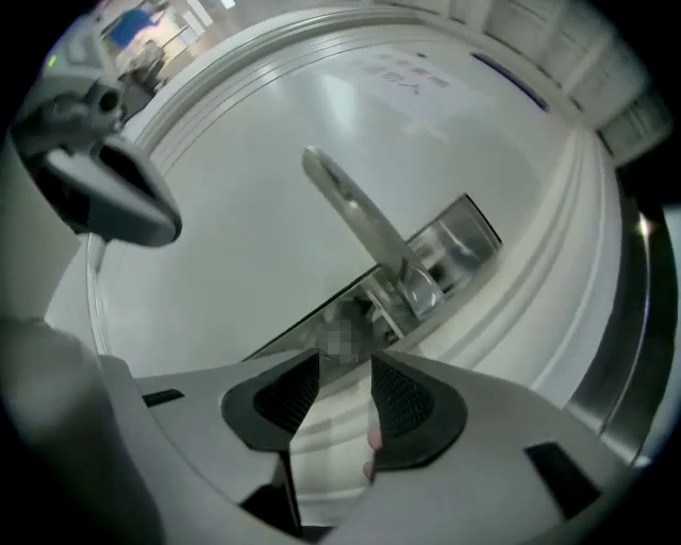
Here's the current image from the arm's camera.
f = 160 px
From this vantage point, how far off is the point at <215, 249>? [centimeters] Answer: 17.3
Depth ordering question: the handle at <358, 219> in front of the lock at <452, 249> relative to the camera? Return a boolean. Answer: True
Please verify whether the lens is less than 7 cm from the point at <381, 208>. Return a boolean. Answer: False
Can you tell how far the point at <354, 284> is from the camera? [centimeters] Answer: 15.1
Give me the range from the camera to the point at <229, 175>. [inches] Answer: 7.1
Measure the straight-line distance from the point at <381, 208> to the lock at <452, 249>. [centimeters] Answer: 8.2
